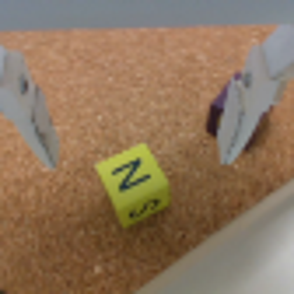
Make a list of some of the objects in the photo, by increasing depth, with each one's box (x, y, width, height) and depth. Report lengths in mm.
yellow letter cube: [94, 144, 78, 84], 220 mm
purple block: [206, 74, 36, 62], 254 mm

